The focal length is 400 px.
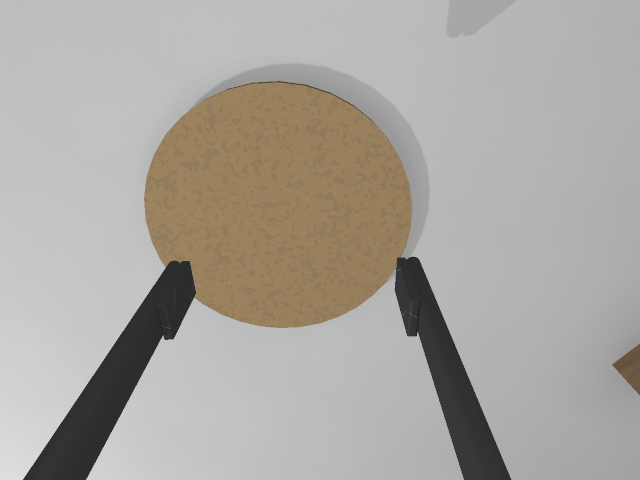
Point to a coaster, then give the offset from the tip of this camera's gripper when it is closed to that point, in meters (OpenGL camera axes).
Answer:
(279,204), offset (-0.008, 0.024, -0.037)

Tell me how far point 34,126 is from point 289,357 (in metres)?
0.140

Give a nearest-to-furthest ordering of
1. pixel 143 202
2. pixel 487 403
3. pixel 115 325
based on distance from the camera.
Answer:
1. pixel 143 202
2. pixel 115 325
3. pixel 487 403

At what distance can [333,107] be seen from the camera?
138 millimetres

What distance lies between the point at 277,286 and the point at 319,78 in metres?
0.084

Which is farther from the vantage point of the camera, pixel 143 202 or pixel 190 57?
pixel 143 202

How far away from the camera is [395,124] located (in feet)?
0.477

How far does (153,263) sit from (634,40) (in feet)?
0.638

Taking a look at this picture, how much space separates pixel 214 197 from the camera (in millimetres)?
153

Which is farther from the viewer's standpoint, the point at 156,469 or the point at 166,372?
the point at 156,469

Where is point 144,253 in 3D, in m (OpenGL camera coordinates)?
(-0.073, -0.006, -0.168)

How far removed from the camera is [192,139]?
142mm

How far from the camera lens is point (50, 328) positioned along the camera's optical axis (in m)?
0.184

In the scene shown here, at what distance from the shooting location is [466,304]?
0.183 m

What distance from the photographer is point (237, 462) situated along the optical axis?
23.1 cm

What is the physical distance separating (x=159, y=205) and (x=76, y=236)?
41 mm

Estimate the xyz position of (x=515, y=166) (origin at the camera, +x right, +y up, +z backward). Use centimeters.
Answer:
(7.5, 2.8, -15.3)

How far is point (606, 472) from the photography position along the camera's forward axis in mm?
241
